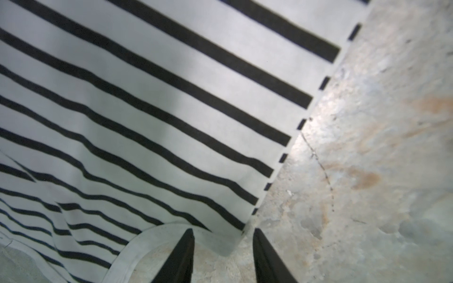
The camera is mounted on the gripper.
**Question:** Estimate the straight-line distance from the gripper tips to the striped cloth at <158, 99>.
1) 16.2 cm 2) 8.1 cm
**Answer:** 2) 8.1 cm

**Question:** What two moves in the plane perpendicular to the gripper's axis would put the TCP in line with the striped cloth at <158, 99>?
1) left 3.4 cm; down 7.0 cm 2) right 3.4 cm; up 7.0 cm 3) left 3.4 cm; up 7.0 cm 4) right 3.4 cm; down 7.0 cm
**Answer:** 3) left 3.4 cm; up 7.0 cm

